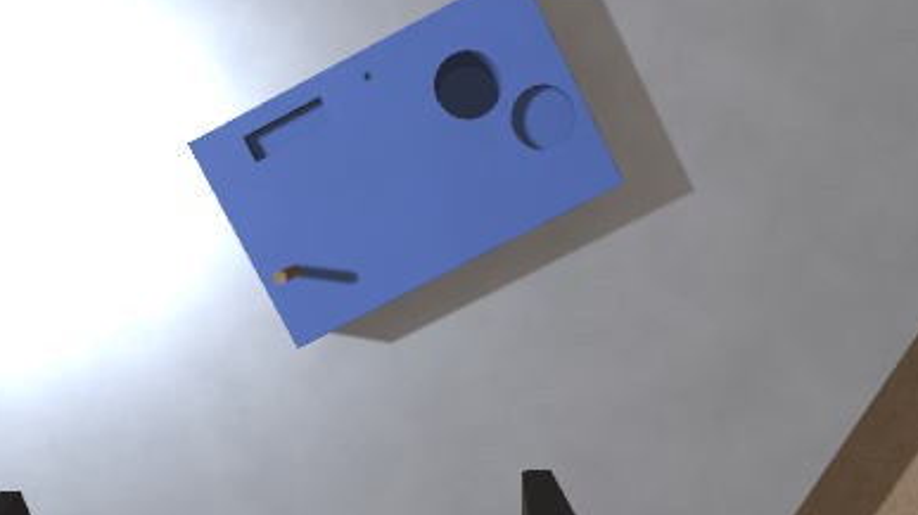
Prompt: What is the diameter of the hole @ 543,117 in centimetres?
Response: 3.8

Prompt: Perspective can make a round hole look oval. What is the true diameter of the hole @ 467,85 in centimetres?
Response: 4.0

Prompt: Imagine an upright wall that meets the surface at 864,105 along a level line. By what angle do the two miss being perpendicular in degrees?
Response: 0

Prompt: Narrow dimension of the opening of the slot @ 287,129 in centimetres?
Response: 1.7

